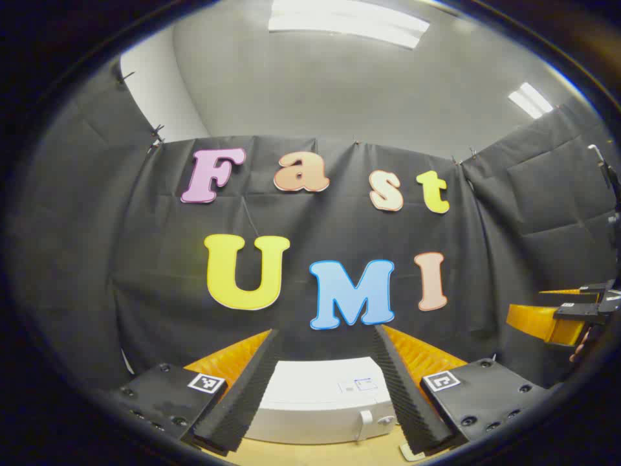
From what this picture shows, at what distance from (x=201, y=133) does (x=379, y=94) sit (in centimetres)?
182.5

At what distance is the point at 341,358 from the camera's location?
2.208 ft

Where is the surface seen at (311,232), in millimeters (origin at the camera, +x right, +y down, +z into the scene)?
(4, -2, 841)

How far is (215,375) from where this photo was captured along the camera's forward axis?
0.072m

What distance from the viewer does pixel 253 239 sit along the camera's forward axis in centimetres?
80.0

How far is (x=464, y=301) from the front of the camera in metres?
0.739

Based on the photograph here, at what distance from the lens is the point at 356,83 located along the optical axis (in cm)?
138.2

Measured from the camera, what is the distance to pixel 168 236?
72.8 cm

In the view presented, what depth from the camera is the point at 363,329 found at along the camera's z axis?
0.723 meters

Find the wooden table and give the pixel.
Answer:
[326,452]

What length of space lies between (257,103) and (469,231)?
2.152 m

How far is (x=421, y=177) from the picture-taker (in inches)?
39.93

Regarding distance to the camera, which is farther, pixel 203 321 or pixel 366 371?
pixel 203 321

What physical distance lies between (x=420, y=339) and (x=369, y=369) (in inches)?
15.54

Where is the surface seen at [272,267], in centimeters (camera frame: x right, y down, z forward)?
(-14.6, 14.7, 75.9)

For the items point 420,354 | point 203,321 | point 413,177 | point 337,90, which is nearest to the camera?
point 420,354

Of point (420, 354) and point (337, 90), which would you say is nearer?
point (420, 354)

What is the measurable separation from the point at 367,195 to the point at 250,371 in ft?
3.110
